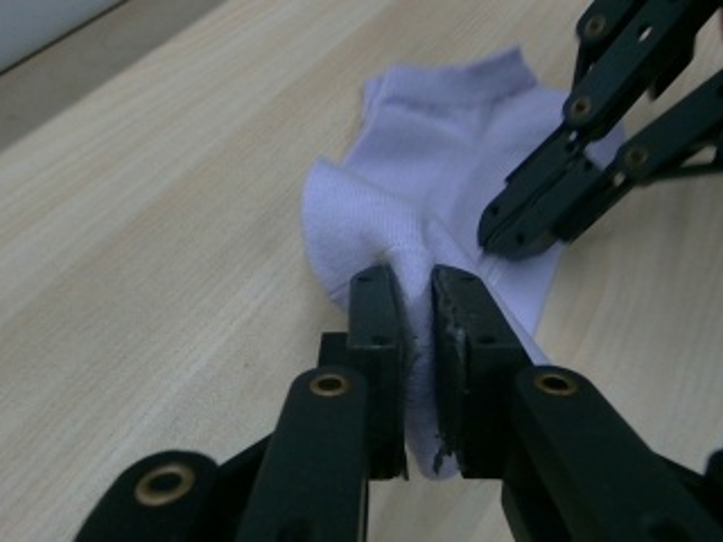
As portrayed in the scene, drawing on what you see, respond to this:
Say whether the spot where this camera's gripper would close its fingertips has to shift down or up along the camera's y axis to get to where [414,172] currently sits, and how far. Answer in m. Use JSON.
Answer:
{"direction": "up", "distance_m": 0.043}

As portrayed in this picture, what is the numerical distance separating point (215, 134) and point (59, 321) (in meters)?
0.082

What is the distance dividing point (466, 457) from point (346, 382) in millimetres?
22

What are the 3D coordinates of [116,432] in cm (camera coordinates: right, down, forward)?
(-6.3, 4.1, 12.6)

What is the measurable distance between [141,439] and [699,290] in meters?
0.186

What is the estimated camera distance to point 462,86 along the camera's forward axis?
0.194 metres

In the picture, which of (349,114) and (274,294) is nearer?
(274,294)

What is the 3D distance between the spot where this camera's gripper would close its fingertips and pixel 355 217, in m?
0.024

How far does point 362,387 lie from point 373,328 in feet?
0.048

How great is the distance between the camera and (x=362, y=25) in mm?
223

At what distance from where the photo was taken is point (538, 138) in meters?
0.186

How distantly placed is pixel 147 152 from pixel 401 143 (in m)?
0.089

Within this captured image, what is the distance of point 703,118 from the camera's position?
0.382ft

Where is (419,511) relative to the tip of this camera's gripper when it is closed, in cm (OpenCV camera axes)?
(0.3, 5.4, 1.2)

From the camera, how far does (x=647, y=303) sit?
16.6 cm

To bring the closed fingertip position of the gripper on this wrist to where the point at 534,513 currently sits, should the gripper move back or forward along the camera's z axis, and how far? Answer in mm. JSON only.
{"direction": "back", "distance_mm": 50}

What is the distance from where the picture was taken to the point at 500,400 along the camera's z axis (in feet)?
0.236

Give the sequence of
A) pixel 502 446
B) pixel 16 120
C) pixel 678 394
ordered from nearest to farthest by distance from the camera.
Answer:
1. pixel 502 446
2. pixel 678 394
3. pixel 16 120

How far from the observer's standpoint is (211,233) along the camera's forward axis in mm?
159

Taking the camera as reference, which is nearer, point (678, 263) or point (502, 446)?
point (502, 446)

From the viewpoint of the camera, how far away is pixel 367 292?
93 millimetres

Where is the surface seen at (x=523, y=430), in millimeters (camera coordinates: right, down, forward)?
(21, 21, 63)

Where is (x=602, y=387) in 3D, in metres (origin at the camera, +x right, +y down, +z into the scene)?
(0.074, 0.036, 0.148)

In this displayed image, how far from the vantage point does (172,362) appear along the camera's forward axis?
137mm

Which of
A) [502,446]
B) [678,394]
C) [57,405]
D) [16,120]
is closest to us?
[502,446]

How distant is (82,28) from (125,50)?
0.021 m
